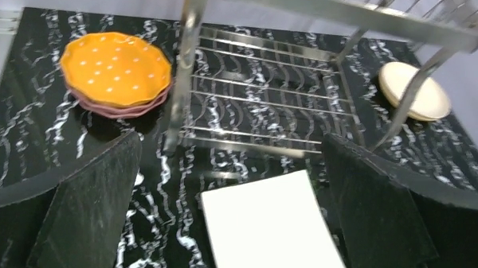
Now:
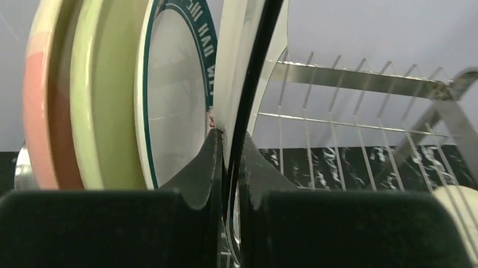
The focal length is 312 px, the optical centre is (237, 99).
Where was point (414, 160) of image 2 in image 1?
[371, 48]
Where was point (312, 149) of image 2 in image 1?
[298, 32]
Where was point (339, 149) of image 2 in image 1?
[318, 34]
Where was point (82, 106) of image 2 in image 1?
out of view
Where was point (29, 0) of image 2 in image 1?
out of view
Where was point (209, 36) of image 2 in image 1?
out of view
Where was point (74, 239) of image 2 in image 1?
on the gripper
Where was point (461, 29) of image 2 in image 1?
out of view
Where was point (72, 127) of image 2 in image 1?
out of view
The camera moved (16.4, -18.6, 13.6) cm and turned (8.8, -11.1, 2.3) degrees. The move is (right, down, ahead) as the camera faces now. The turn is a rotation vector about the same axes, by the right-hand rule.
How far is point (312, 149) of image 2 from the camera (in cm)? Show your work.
Match in image 1: (298, 32)
Lens distortion: small
Corrected for the turn = (298, 32) rotated by (-8.8, 11.1, -2.3) degrees = (360, 75)
Disparity in y = 75 - 149 = -74 px
Pixels from centre = 75 - 99 = -24 px
Depth = (focal length * move down - pixels from centre * move ahead) / disparity = (312 * (-18.6) - (-24) * 13.6) / (-74) = (-5803.2 - (-326.4)) / (-74) = -5476.8 / (-74) = 74.0 cm
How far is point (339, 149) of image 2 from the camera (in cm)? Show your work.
Match in image 1: (318, 34)
Lens distortion: small
Corrected for the turn = (318, 34) rotated by (-8.8, 11.1, -2.3) degrees = (382, 76)
Disparity in y = 76 - 149 = -73 px
Pixels from centre = 76 - 99 = -23 px
Depth = (focal length * move down - pixels from centre * move ahead) / disparity = (312 * (-18.6) - (-23) * 13.6) / (-73) = (-5803.2 - (-312.8)) / (-73) = -5490.4 / (-73) = 75.2 cm
